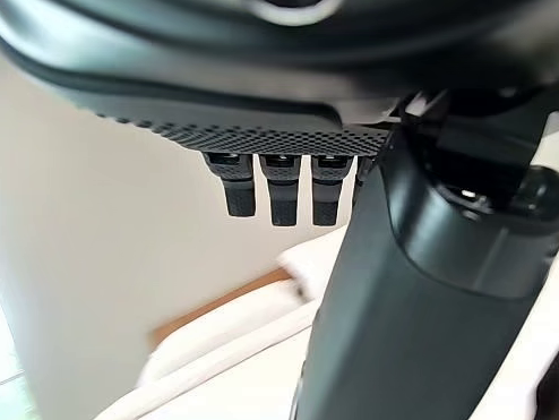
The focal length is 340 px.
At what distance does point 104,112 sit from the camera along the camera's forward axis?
69mm

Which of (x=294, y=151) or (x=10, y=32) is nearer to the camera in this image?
(x=10, y=32)

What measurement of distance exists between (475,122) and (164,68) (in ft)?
0.169

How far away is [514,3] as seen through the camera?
0.142ft

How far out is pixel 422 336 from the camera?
6.1cm

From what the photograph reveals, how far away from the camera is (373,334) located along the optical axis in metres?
0.065

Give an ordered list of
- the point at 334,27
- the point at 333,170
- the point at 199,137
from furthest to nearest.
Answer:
the point at 333,170
the point at 199,137
the point at 334,27

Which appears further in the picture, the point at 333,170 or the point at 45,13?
the point at 333,170

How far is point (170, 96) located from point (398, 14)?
40 mm

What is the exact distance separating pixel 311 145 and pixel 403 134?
0.130 feet

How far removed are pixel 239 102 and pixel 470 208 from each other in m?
0.044

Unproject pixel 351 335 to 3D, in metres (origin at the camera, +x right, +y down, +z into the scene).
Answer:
(0.015, 0.026, 0.069)

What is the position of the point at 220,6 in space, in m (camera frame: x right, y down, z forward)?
(-0.008, -0.028, 0.048)

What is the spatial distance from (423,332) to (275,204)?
12.2cm

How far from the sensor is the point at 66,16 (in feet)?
0.171

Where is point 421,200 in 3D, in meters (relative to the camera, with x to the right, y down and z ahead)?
(0.024, -0.002, 0.056)

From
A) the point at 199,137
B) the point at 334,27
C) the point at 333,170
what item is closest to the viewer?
the point at 334,27

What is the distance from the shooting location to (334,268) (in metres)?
0.075

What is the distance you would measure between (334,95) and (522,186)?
0.115ft

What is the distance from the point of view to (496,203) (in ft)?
0.172

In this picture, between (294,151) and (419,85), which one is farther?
(294,151)

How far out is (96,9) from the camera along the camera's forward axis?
1.99 inches

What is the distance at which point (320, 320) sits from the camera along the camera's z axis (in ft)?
0.256
